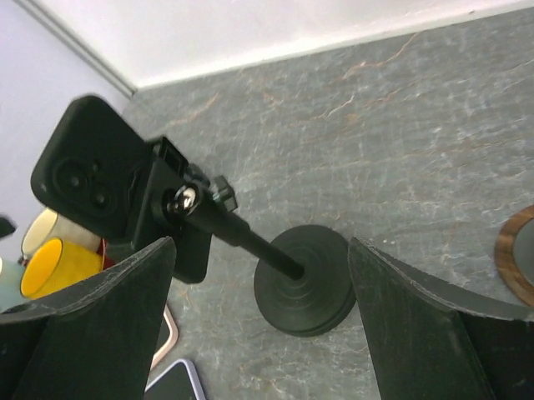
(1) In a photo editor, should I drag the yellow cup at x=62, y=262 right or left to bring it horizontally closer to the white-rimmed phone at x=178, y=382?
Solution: Right
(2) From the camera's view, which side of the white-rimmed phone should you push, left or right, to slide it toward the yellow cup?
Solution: Right
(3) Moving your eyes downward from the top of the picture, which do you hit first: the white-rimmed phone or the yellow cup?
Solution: The yellow cup
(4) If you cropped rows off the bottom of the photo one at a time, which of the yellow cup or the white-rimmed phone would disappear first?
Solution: The white-rimmed phone
